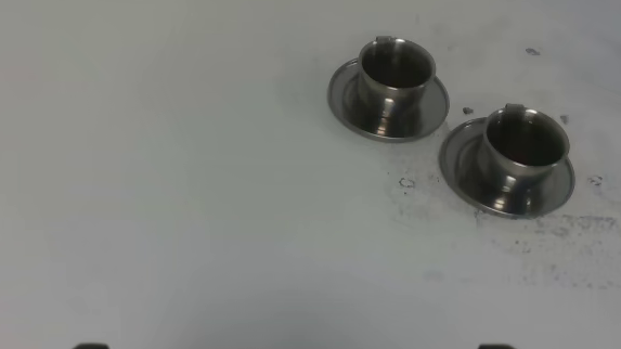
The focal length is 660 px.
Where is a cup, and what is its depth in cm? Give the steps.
Pixel: (524, 145)
Edge pixels: (483, 179), (549, 117)
Apparent span = sqrt((549 - 483)**2 + (179 - 117)**2) = 91 px
Actual span ~ 6.2 cm
Distance = focal length * actual span / apparent span = 660 * 6.2 / 91 = 45.0 cm
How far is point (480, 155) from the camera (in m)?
0.464
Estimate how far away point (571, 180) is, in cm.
47.5
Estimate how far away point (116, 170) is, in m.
0.459
